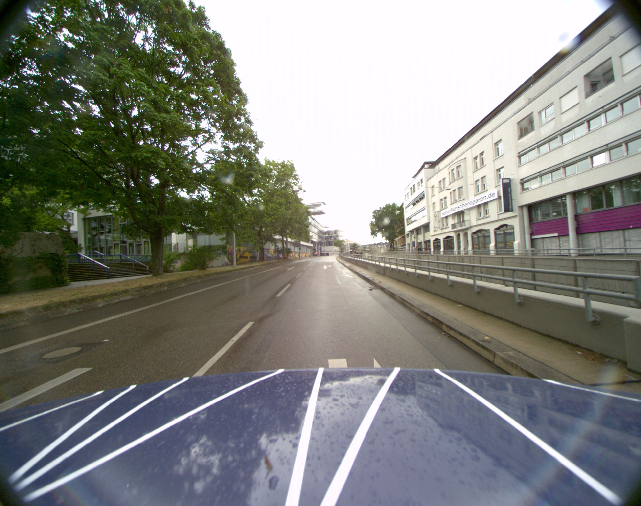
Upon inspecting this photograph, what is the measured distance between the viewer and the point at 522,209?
1007 inches

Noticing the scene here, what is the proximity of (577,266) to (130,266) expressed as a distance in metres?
33.6

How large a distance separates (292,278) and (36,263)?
50.4ft

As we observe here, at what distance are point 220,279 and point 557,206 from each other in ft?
117

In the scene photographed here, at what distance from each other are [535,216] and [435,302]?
28.6 metres

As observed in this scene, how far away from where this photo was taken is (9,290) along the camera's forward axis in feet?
40.9

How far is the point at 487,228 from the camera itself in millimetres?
30751

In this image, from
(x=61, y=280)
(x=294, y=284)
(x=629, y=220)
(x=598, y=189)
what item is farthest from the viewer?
(x=598, y=189)

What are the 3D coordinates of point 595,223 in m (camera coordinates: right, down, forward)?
(23.42, -2.69, 19.26)

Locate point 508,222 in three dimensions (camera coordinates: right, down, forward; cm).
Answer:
(2255, -402, 2726)

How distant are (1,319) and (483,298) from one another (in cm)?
1152

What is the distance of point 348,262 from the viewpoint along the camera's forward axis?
27413 millimetres

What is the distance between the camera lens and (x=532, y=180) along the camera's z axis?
2543cm

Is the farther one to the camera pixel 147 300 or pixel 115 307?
pixel 147 300

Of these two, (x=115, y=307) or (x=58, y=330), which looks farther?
(x=115, y=307)

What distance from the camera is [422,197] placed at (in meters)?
48.9

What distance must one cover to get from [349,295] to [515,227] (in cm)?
2823

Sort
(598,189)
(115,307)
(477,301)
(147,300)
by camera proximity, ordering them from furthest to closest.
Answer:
(598,189), (147,300), (115,307), (477,301)

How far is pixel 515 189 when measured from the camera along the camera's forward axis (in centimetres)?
2603

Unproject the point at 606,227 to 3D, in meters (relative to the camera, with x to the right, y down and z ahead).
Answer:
(23.42, -2.28, 18.53)

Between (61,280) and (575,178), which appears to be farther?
(575,178)

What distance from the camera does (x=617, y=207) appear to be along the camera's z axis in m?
17.9

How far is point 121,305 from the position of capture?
822cm
